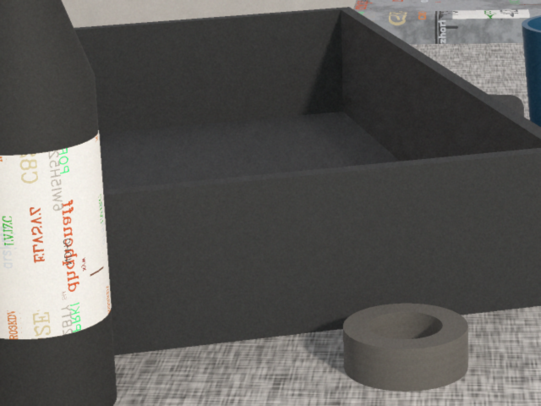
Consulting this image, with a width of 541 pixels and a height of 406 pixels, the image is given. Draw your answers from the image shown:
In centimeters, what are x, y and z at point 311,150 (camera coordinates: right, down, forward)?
(2.6, -3.3, 102.9)

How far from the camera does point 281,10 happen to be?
351.9 centimetres

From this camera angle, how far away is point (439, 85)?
2.971 feet

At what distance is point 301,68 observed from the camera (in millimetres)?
1111

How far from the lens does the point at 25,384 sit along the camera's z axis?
639 millimetres

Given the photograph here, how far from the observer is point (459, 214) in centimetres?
73.7

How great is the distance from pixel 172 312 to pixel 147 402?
61mm

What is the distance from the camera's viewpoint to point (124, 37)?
1078 millimetres

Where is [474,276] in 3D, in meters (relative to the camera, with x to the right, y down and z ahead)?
(0.095, 0.034, 0.747)

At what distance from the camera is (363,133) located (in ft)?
3.50

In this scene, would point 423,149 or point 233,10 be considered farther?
point 233,10

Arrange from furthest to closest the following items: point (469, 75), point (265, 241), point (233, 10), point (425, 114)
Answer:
point (233, 10)
point (469, 75)
point (425, 114)
point (265, 241)

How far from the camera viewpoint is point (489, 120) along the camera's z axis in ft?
2.72

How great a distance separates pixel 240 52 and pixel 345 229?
393mm

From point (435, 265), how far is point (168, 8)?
2823mm

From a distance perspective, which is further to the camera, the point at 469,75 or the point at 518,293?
the point at 469,75

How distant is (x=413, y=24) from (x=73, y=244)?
1489 mm

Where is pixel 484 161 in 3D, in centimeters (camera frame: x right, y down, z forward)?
(9.8, -1.9, 73.2)

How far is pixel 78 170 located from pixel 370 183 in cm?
15.5

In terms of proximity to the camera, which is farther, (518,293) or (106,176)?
(106,176)

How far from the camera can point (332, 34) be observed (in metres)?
1.11

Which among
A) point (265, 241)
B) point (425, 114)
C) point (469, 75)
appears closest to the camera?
point (265, 241)

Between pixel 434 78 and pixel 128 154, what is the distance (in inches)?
8.92
